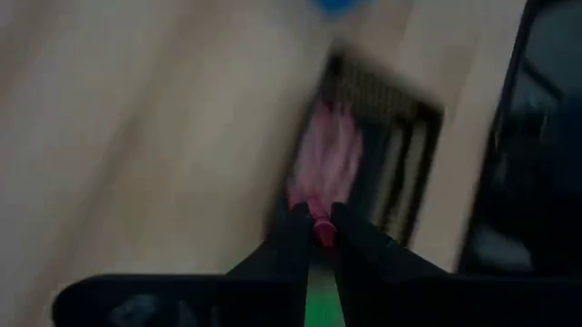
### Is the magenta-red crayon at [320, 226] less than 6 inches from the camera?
Yes.

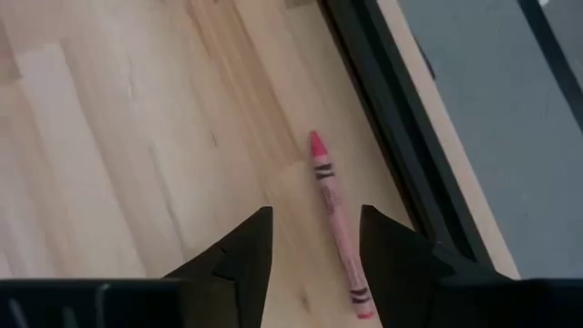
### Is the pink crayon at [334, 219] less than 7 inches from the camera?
Yes.

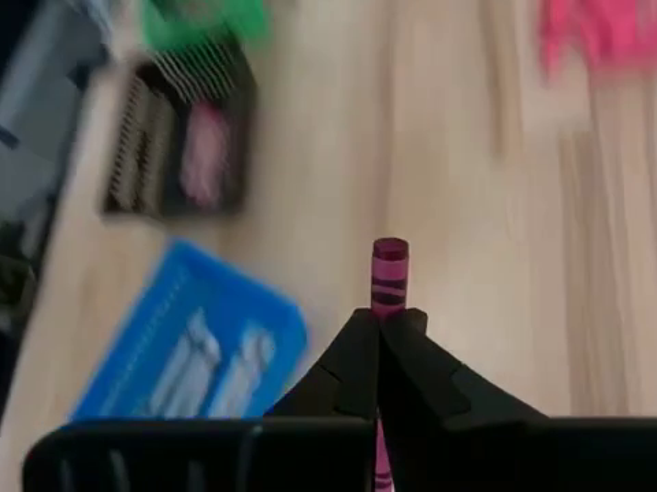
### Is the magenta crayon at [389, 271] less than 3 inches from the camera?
No.

